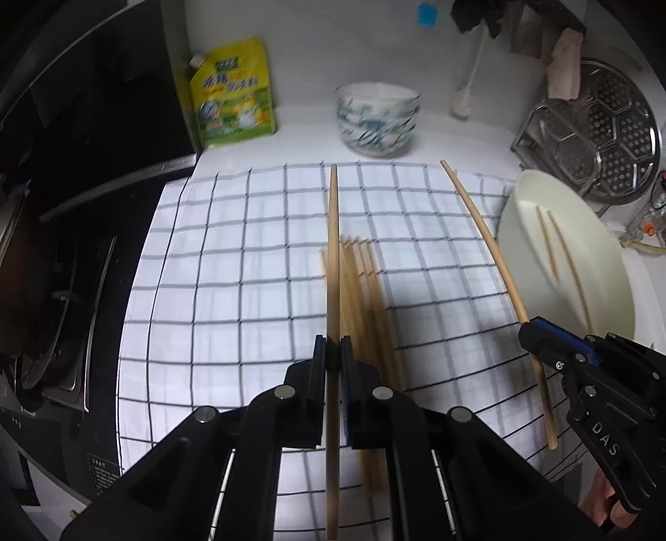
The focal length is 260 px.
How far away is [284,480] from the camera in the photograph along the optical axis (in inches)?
6.18

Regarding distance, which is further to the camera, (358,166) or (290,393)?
(358,166)

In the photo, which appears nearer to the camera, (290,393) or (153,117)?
(290,393)

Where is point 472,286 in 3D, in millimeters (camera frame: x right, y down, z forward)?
(157, 9, 257)

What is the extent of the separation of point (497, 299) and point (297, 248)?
0.234m

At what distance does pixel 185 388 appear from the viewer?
0.610 feet

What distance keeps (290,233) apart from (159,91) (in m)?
0.292

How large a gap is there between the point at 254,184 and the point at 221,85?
0.198 metres

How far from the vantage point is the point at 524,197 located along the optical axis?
301 millimetres

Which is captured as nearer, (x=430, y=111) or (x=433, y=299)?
(x=433, y=299)

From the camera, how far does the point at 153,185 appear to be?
1.032 ft

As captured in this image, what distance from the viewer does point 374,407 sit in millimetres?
73

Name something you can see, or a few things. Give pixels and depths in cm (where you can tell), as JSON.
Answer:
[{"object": "checked cloth", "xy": [233, 266], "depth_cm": 24.8}, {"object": "black stove", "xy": [63, 250]}, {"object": "yellow refill pouch", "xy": [233, 96], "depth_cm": 30.5}, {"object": "metal steamer rack", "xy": [616, 129]}]

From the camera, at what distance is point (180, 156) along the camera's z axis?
32.8 cm

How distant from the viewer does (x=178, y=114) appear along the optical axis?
0.264m

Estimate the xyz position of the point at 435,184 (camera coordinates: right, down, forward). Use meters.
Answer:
(0.145, -0.133, 0.320)

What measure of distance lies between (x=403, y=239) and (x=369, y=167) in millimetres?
112

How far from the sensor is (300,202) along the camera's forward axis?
0.293 meters
